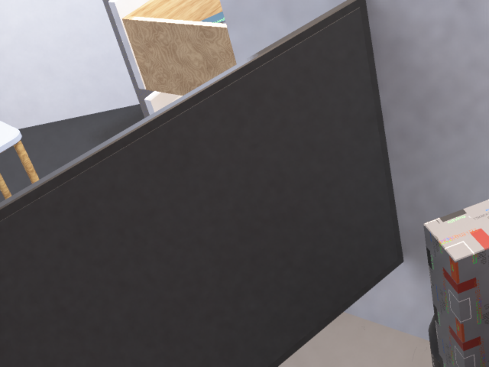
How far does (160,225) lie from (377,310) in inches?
17.18

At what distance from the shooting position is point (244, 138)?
2.096 ft

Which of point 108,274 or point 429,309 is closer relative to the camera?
point 108,274

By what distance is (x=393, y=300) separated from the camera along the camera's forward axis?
921mm

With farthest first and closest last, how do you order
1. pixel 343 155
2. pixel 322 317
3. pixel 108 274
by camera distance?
pixel 322 317 → pixel 343 155 → pixel 108 274

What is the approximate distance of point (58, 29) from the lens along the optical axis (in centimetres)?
318.9

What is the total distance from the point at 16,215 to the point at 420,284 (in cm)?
51.7

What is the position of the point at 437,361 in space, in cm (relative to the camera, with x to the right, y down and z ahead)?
(19.8, 18.3, 75.8)

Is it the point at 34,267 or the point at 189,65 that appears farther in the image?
the point at 189,65

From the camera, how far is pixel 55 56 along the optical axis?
3.262m

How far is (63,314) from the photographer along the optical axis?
581 mm

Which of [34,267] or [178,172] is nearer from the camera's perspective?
[34,267]

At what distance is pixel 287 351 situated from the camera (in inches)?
30.61

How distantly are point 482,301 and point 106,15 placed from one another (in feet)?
9.129

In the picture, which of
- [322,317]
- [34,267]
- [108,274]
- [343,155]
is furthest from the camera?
[322,317]

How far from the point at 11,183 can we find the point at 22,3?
76.6 cm

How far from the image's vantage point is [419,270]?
0.859 meters

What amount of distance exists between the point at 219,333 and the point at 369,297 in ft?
1.003

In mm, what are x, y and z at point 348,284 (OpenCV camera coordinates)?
(113, 111, 805)

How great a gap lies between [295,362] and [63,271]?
1.512ft

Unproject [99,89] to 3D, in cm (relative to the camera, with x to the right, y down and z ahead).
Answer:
(-65.9, -42.9, 335.5)

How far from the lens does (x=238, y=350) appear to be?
28.63 inches

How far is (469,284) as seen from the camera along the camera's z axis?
594 mm
